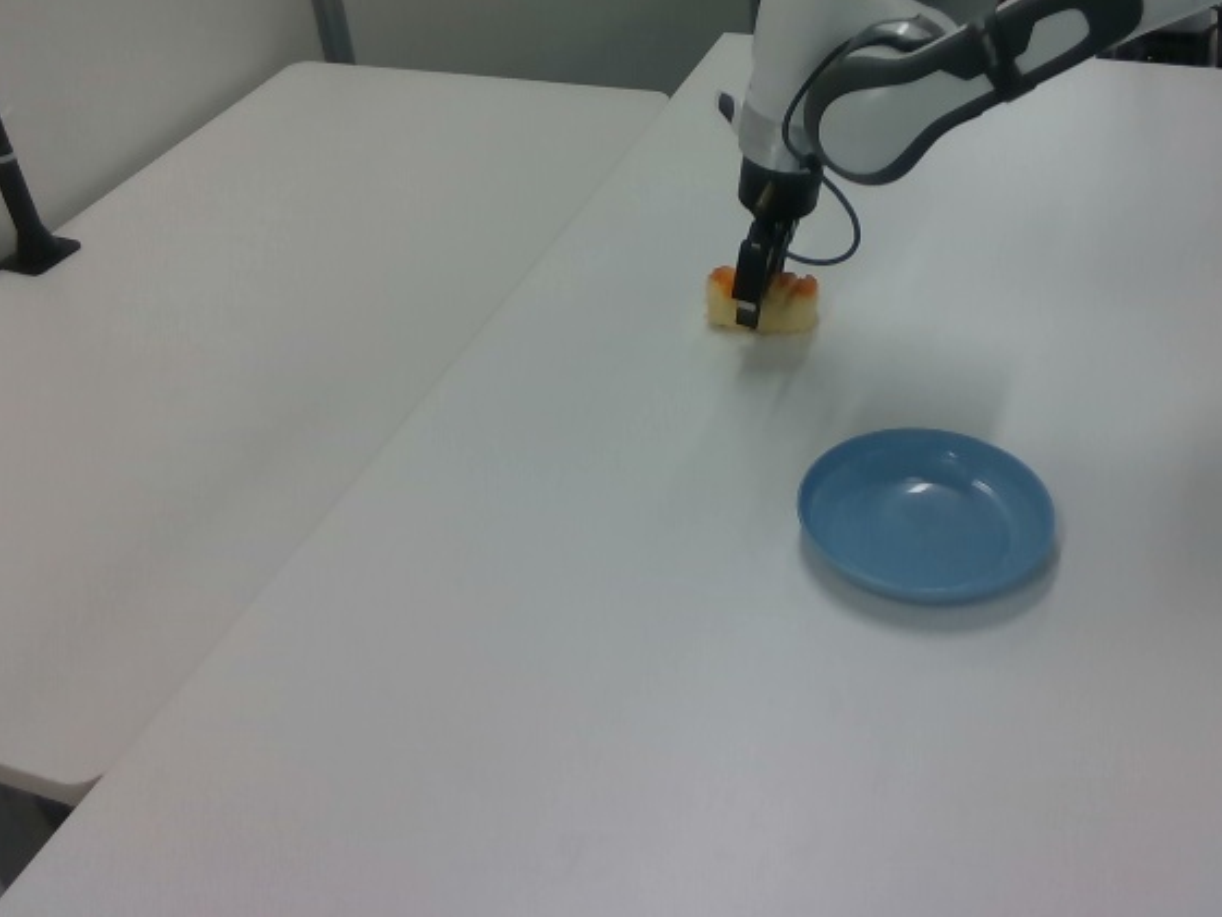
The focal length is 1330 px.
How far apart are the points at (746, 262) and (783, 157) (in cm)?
10.2
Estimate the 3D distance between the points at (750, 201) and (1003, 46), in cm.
30.8
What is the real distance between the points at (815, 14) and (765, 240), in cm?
22.0
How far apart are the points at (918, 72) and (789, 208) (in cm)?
23.5
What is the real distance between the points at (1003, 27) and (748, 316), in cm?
39.3
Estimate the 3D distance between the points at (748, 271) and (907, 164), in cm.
21.8
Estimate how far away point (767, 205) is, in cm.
119.1
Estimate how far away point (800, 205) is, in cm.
119.4
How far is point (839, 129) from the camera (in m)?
1.011
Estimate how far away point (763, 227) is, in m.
1.207
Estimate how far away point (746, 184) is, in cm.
119.7
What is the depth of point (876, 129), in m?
1.000
